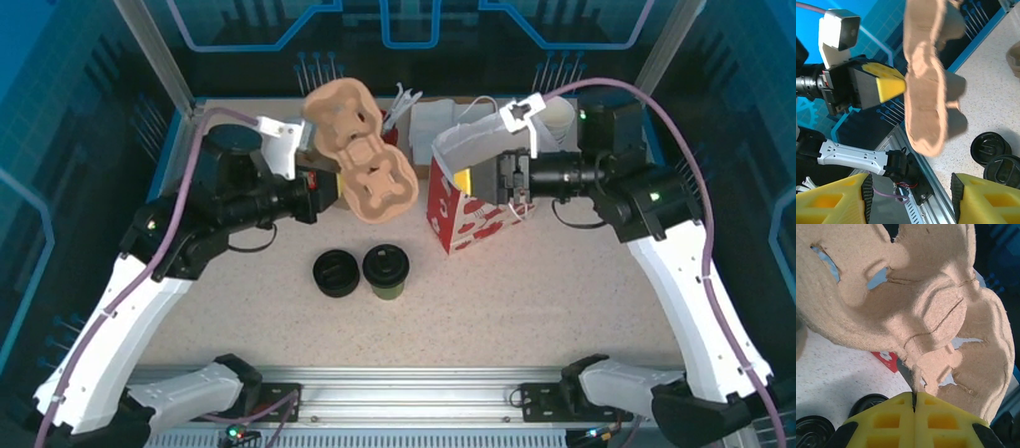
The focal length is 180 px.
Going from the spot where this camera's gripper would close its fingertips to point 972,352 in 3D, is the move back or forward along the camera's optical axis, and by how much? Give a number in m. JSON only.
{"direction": "forward", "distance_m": 0.066}

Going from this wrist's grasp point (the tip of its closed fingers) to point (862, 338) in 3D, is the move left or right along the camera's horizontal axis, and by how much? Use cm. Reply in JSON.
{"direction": "left", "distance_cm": 2.1}

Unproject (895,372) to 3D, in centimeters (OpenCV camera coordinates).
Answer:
(-3.5, 10.0, 49.8)

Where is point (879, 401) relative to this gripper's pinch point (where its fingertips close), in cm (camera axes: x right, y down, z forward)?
(-5.5, 8.4, 23.6)

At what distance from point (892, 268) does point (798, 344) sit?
31.4 cm

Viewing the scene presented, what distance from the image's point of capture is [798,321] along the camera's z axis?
37.7 centimetres

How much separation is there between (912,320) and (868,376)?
40.9 centimetres

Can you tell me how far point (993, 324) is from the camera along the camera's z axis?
131mm

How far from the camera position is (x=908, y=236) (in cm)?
10.8

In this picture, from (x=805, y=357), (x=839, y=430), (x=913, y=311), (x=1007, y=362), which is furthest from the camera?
(x=805, y=357)

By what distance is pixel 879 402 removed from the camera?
1.080 ft

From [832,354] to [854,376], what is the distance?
0.076 metres

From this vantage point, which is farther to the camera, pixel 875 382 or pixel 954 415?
pixel 875 382

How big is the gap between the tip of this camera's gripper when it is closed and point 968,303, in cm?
7.4

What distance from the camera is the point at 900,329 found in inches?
3.43

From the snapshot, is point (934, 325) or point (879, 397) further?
point (879, 397)

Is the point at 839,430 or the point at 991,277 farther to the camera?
the point at 991,277

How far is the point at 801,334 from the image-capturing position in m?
0.360

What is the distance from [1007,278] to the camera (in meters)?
0.711

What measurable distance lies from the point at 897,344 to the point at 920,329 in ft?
0.049

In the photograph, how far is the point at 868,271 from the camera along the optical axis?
105mm

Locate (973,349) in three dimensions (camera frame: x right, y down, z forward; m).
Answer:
(0.057, 0.011, 0.156)

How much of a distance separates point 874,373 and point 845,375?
71 mm

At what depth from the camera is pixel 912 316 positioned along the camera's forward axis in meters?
0.086

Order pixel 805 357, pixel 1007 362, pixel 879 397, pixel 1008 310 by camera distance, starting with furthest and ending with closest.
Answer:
pixel 1008 310
pixel 805 357
pixel 879 397
pixel 1007 362

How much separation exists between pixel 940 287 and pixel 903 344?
36mm

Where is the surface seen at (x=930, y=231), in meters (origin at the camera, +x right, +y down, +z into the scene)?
(0.013, -0.060, 0.104)
